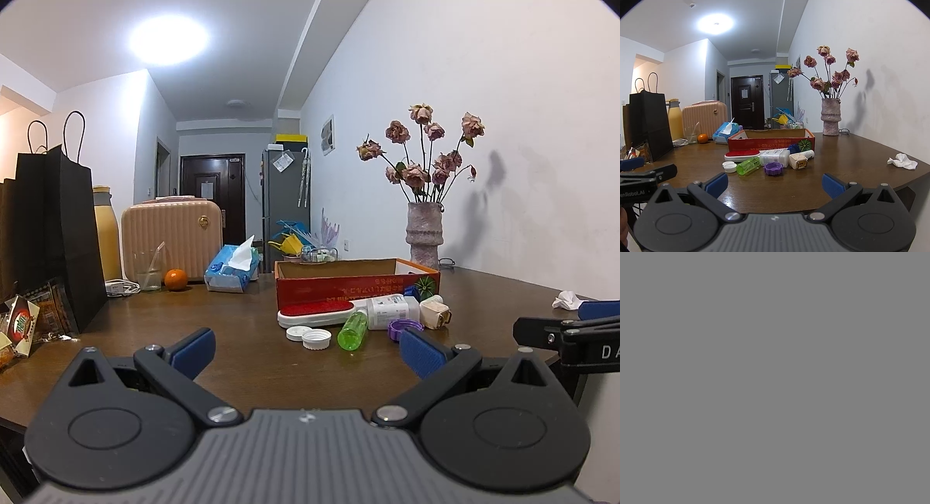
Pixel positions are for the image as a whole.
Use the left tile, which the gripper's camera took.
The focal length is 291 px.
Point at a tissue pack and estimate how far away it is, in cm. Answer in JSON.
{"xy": [233, 270], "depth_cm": 67.4}
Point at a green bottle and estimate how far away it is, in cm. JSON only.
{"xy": [353, 330], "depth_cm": 37.8}
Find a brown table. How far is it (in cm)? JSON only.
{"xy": [233, 342], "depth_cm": 40.8}
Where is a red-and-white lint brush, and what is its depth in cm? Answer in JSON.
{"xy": [318, 313], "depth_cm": 46.1}
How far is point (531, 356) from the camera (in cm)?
7.4
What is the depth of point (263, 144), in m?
4.941
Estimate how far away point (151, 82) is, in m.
2.645
